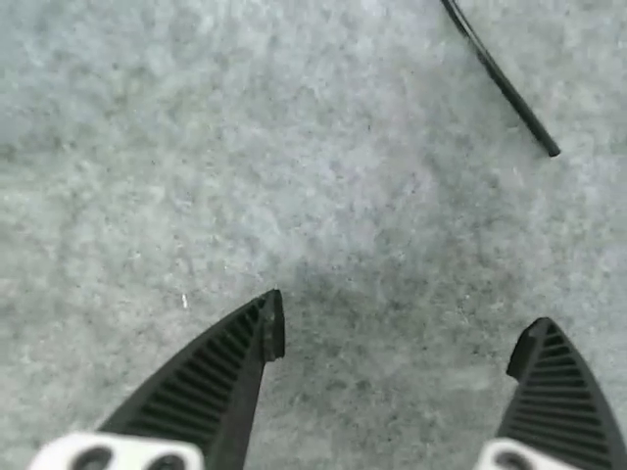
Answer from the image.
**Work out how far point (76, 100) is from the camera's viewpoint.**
12.9 centimetres

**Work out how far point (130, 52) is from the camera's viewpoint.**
13.2 centimetres

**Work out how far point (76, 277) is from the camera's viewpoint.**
12.8 centimetres

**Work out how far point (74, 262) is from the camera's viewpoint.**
12.8 centimetres

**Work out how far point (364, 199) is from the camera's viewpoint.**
14.4 centimetres

